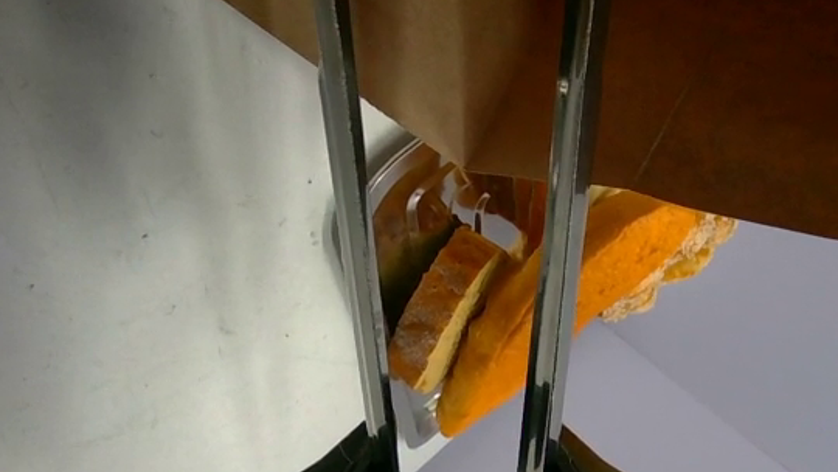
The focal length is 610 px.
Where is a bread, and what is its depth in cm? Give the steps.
Pixel: (450, 292)
Opposite edges: (405, 381), (479, 234)
Size in the image = √((479 - 405)² + (381 - 234)²) = 165 px
True size ≈ 8.3 cm
Distance from the camera = focal length · true size / size in the image = 610 · 8.3 / 165 = 30.7 cm
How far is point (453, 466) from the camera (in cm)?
67.2
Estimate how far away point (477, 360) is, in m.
0.328
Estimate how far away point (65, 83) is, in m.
0.125
